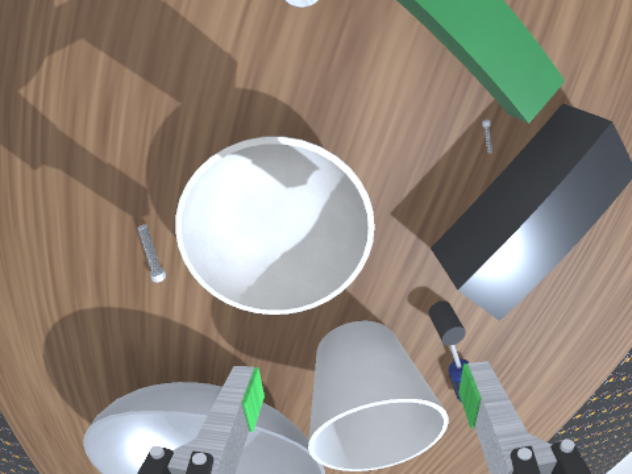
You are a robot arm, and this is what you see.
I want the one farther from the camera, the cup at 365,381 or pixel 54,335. Pixel 54,335.
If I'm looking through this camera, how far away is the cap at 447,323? About 224 mm.
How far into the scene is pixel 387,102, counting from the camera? About 176 mm.
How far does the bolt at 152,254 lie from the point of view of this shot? About 199 mm.
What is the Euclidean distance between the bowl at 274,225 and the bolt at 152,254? About 73 mm.
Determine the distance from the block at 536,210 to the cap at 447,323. About 96 mm.
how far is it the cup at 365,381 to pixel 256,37 About 181 mm.
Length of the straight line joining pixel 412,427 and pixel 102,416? About 204 mm.
